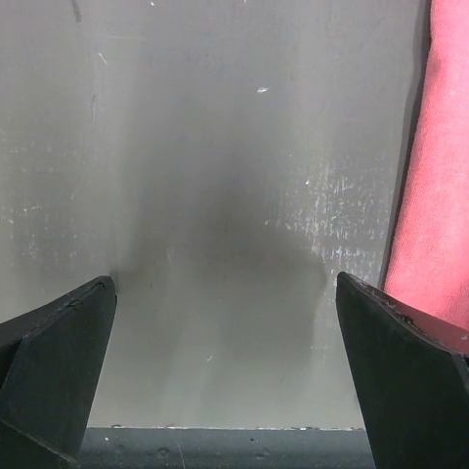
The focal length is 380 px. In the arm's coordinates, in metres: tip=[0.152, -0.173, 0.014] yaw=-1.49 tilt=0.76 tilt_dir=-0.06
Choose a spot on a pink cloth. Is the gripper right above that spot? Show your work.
Pink cloth: at (460, 249)
Spot straight below the gripper: (221, 280)
Error right in the picture ≈ 0.095 m
Error up in the picture ≈ 0.011 m
Picture right, in the arm's axes = (cos(yaw), sin(yaw)) = (cos(-1.49), sin(-1.49)) = (0.081, -0.997)
Picture up, in the arm's axes = (-sin(yaw), cos(yaw)) = (0.997, 0.081)
Move = error right · picture right + error up · picture up = 0.095 · (0.081, -0.997) + 0.011 · (0.997, 0.081) = (0.019, -0.094) m
Goal = tip + move = (0.152, -0.173) + (0.019, -0.094) = (0.171, -0.267) m
Distance to move = √(0.019² + (-0.094)²) = 0.096 m
Lined up (within 0.02 m)? 0.096 ≥ 0.02, so no
